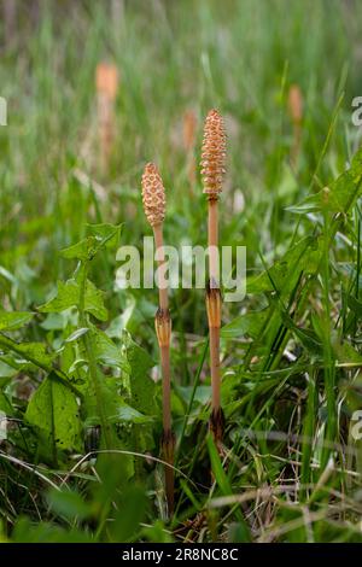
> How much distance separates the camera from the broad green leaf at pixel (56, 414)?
Approx. 57.7 cm.
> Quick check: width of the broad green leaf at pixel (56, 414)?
Approx. 2.3 cm.
